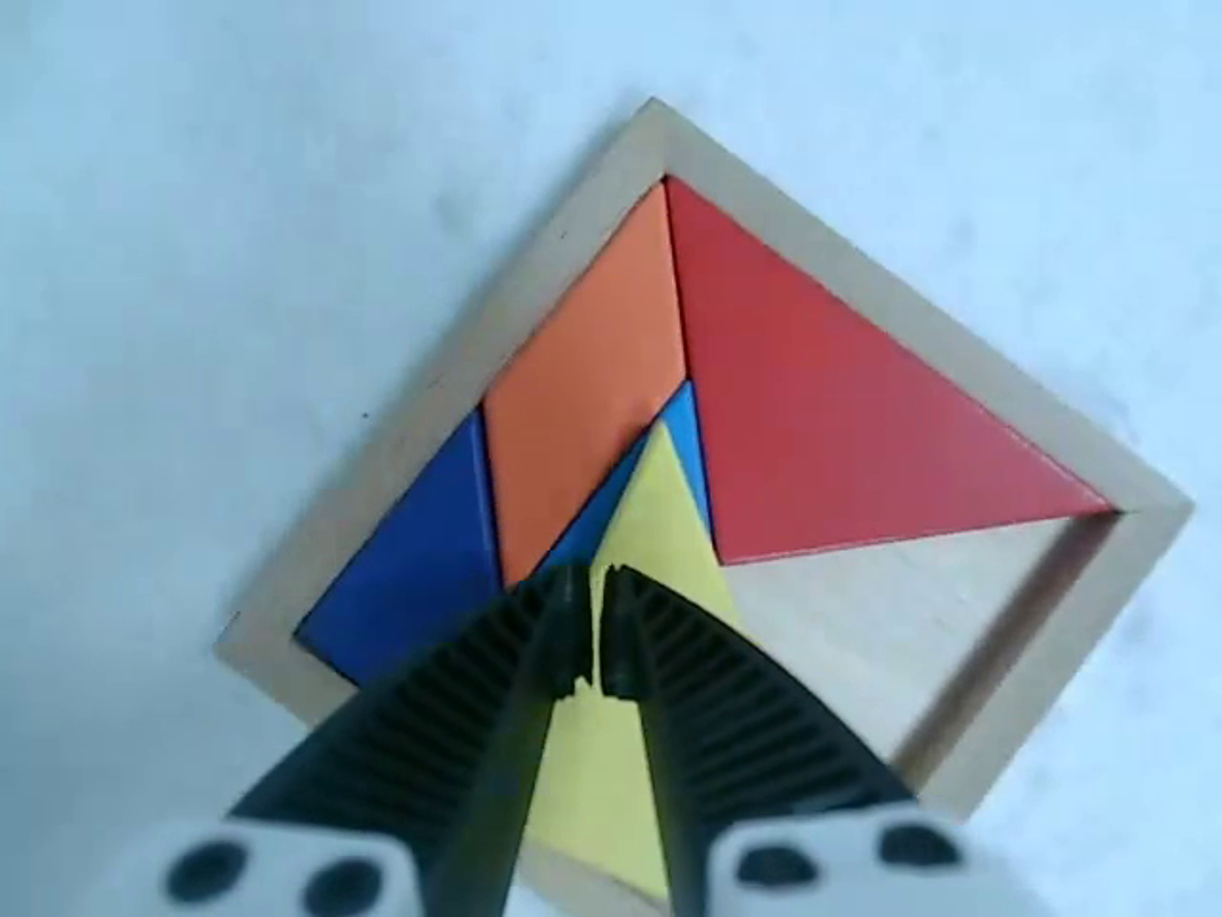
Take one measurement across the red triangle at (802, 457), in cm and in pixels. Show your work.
Physical size ≈ 4.8 cm
Edge pixels: (725, 561), (892, 338)
Size in the image = √((892 − 725)² + (561 − 338)²) = 279 px
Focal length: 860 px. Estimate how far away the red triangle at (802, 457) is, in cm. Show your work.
Depth = focal length × physical size ÷ size in the image = 860 × 4.8 ÷ 279 = 14.8 cm
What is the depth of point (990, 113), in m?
0.16
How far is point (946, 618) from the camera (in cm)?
15.7
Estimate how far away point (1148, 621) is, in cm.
15.9
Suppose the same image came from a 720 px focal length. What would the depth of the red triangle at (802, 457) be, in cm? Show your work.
Depth = focal length × physical size ÷ size in the image = 720 × 4.8 ÷ 279 = 12.4 cm
